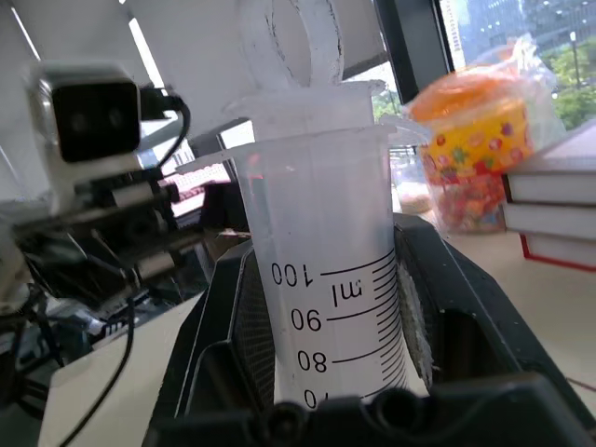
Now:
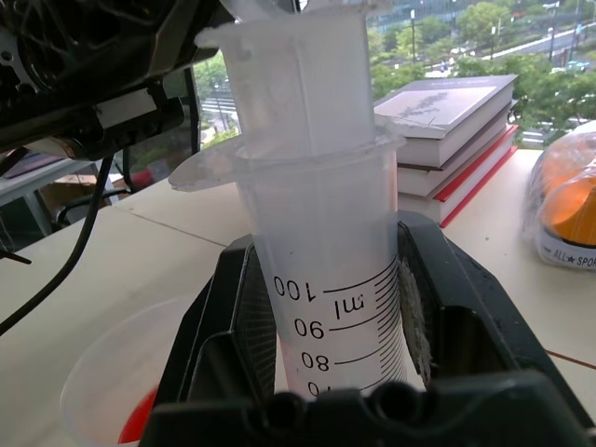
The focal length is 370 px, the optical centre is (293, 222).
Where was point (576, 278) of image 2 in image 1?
out of view
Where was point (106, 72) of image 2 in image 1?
moved
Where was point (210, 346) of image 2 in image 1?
on the gripper
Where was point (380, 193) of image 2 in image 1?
moved
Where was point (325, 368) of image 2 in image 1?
moved
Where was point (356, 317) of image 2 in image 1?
moved
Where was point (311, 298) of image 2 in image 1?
moved
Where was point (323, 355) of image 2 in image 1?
moved
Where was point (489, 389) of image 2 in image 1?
on the gripper
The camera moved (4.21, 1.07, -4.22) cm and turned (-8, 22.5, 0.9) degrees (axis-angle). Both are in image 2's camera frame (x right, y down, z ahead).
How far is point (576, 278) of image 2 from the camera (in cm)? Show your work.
Match in image 1: out of view, so can't triangulate
Depth ≈ 31.5 cm
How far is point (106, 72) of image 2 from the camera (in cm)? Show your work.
Match in image 1: it moved, so can't triangulate
Depth ≈ 8.7 cm
